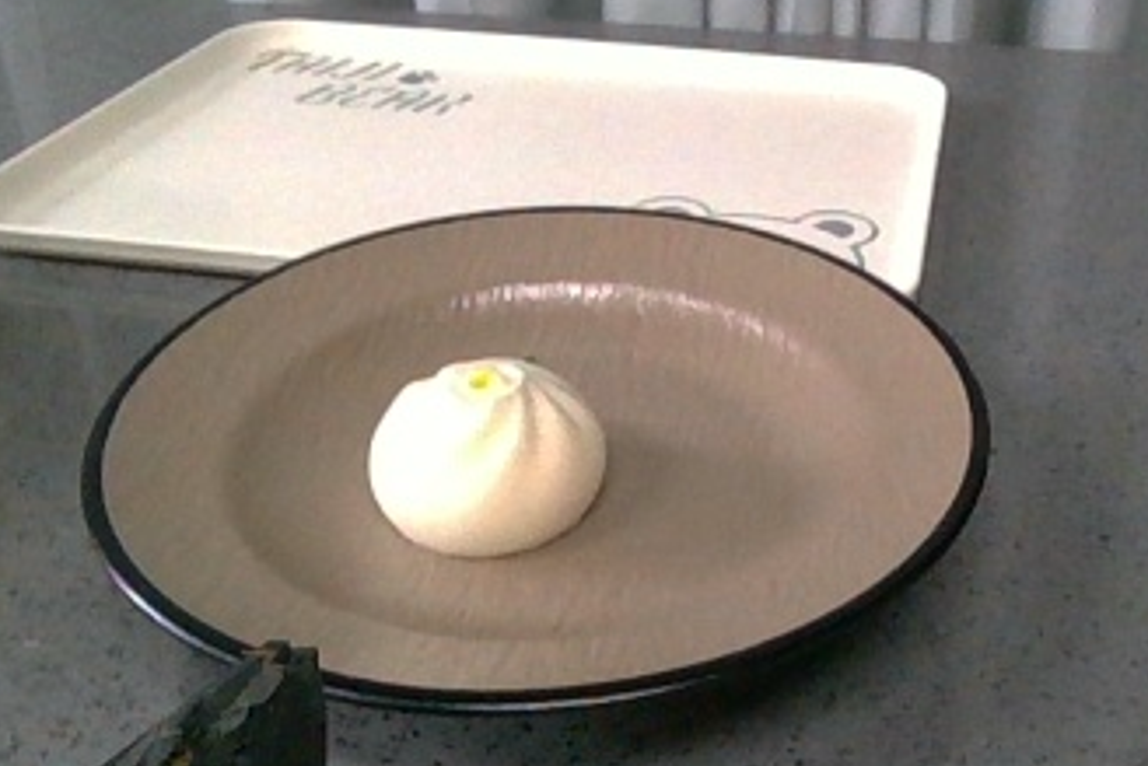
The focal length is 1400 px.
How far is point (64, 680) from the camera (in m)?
0.33
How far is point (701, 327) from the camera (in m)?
0.42
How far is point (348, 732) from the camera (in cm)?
31.7
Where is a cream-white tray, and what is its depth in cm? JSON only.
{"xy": [295, 138], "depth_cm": 63.3}
